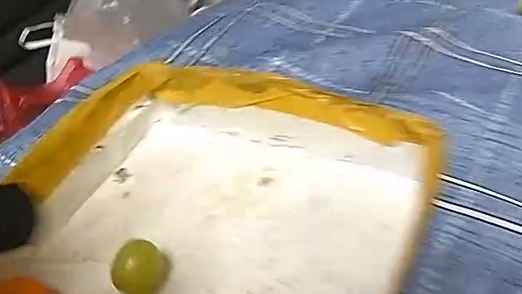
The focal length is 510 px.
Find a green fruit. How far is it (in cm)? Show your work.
Location: (138, 269)
Endpoints: (114, 256), (165, 281)
Apparent span = √((165 − 114)² + (281 − 256)²) = 57 px
Physical span ≈ 2.6 cm
Depth = focal length × physical span / apparent span = 510 × 2.6 / 57 = 23.3 cm
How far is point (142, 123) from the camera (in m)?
0.31
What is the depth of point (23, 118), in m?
0.69
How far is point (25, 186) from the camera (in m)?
0.26
